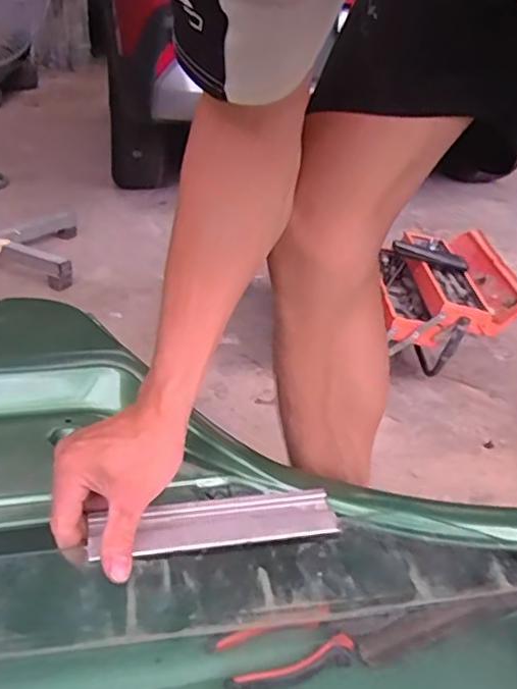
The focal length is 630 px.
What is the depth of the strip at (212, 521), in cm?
51.7
